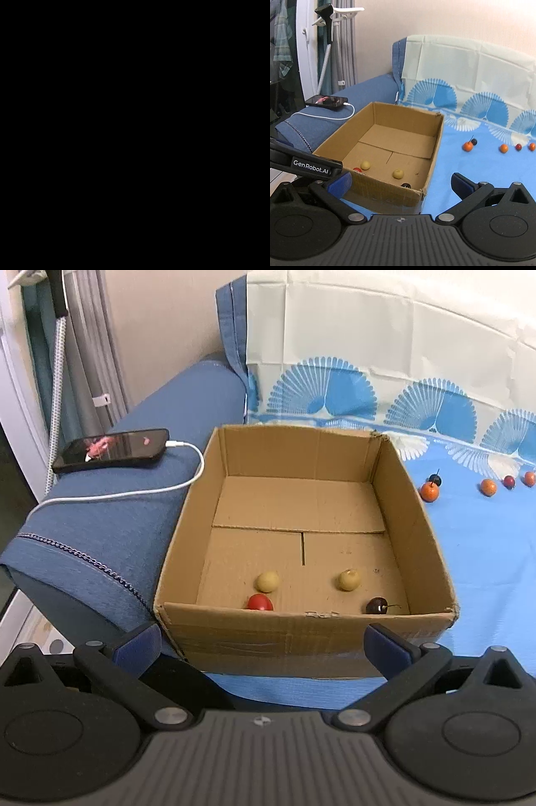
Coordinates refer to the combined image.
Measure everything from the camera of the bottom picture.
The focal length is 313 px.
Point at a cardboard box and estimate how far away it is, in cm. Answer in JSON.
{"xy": [307, 627], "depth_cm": 26.0}
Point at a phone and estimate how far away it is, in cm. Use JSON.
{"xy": [112, 449], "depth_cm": 35.8}
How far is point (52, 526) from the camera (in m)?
0.274
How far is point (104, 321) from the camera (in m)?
0.697
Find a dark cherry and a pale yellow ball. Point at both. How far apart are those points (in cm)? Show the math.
Dark cherry: pixel (376, 605), depth ~ 34.6 cm
Pale yellow ball: pixel (268, 581), depth ~ 37.7 cm
Offset in the image plane ~ 13.0 cm
Depth offset = 37.7 - 34.6 = 3.1 cm
Total distance = sqrt(offset in the image plane**2 + depth offset**2) = sqrt(13.0**2 + 3.1**2) = 13.4 cm
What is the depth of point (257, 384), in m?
0.690
